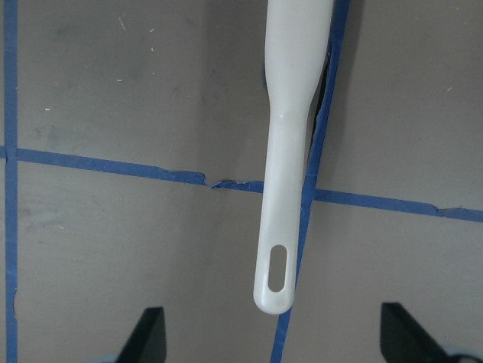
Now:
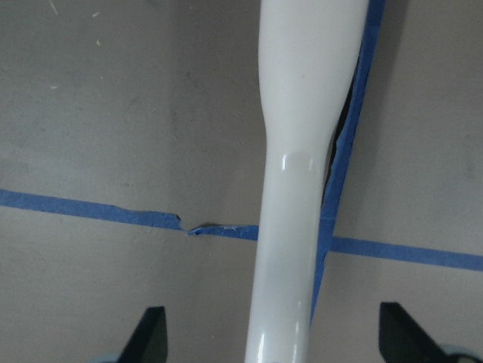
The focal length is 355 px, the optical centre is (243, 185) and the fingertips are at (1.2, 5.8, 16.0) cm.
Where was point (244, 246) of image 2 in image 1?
[251, 196]
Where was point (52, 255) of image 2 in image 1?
[109, 206]
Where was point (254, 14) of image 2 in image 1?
[259, 31]
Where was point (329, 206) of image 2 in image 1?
[312, 165]
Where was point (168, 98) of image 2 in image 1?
[199, 88]
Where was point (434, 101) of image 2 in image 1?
[382, 90]
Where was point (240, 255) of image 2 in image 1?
[248, 204]
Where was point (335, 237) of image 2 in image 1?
[317, 189]
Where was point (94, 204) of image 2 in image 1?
[143, 165]
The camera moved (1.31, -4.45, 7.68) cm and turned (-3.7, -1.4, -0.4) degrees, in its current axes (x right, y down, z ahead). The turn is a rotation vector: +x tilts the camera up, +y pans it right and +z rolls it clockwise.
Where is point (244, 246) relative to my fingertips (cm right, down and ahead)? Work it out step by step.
Match in image 1: (251, 196)
Lens distortion: small
Without the rotation = (251, 196) rotated by (3.7, 1.4, 0.4) degrees = (260, 173)
Shift in y = 173 − 246 = -73 px
Pixels from centre = 173 − 185 = -12 px
Depth = (focal length × move down − pixels from centre × move ahead) / shift = (355 × (-4.45) − (-12) × 7.68) / (-73) = (-1579.75 − (-92.16)) / (-73) = -1487.59 / (-73) = 20.4 cm
Right of the camera = (x − centre x) × depth / focal length = (244 − 243) × 20.4 / 355 = 0.1 cm
Down from the camera = (y − centre y) × depth / focal length = (246 − 185) × 20.4 / 355 = 3.5 cm
From the fingertips = (right, down, depth) − fingertips = (0.1, 3.5, 20.4) − (1.2, 5.8, 16.0) = (-1.1, -2.3, 4.4) cm
Between the fingers? no
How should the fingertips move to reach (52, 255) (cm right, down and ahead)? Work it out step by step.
Match in image 1: (109, 206)
Lens distortion: small
Without the rotation = (109, 206) rotated by (3.7, 1.4, 0.4) degrees = (119, 182)
Shift in y = 182 − 255 = -73 px
Pixels from centre = 182 − 185 = -3 px
Depth = (focal length × move down − pixels from centre × move ahead) / shift = (355 × (-4.45) − (-3) × 7.68) / (-73) = (-1579.75 − (-23.04)) / (-73) = -1556.71 / (-73) = 21.3 cm
Right of the camera = (x − centre x) × depth / focal length = (52 − 243) × 21.3 / 355 = -11.5 cm
Down from the camera = (y − centre y) × depth / focal length = (255 − 185) × 21.3 / 355 = 4.2 cm
From the fingertips = (right, down, depth) − fingertips = (-11.5, 4.2, 21.3) − (1.2, 5.8, 16.0) = (-12.7, -1.6, 5.3) cm
Between the fingers? no
